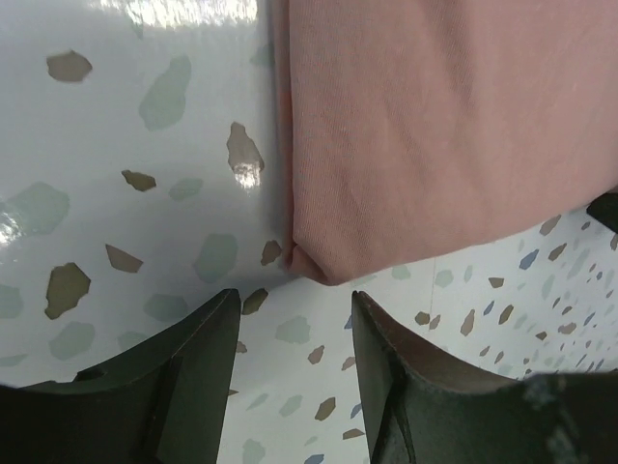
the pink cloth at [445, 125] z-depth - 0.161 m
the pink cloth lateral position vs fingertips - 0.065 m to the right
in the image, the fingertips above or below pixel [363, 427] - above
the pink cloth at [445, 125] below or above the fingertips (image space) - above
